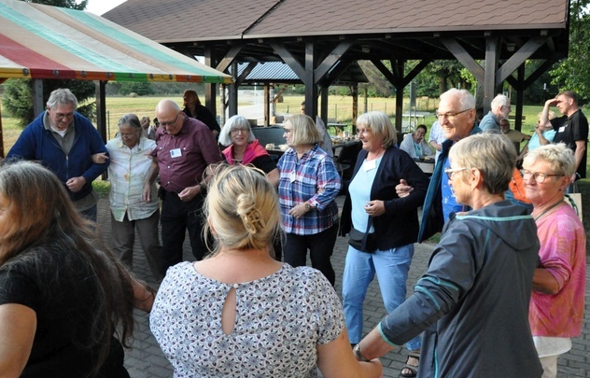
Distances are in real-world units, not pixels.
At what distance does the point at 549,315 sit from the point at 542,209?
1.60 ft

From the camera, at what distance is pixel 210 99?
10.8 meters

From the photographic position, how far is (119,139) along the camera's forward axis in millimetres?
5446

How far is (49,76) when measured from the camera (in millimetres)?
5402

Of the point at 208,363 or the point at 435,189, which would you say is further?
the point at 435,189

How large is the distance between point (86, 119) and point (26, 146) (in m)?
0.59

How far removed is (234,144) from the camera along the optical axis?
16.3ft

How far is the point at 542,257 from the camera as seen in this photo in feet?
8.18

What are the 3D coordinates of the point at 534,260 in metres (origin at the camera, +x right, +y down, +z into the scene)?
(0.88, 0.26, 2.06)

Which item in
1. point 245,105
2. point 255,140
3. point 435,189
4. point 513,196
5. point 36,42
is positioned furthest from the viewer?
point 245,105

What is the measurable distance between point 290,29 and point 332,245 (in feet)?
19.7

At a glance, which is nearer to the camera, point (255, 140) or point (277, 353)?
point (277, 353)

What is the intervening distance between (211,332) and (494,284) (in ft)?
3.19

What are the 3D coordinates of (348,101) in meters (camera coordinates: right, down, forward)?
(5.09, -8.32, 53.66)

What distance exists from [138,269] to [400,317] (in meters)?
4.90

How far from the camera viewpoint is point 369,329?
4.71m

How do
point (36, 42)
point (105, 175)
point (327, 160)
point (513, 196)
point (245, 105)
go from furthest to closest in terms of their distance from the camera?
1. point (245, 105)
2. point (105, 175)
3. point (36, 42)
4. point (327, 160)
5. point (513, 196)

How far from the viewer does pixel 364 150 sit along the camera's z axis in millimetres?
4043

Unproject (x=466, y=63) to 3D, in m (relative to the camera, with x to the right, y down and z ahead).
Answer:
(2.58, -1.90, 8.51)

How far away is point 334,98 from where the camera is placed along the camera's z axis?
58.1 m

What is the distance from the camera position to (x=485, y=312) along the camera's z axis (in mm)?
1933

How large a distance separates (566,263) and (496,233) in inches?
29.3

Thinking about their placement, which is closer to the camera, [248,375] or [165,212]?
[248,375]
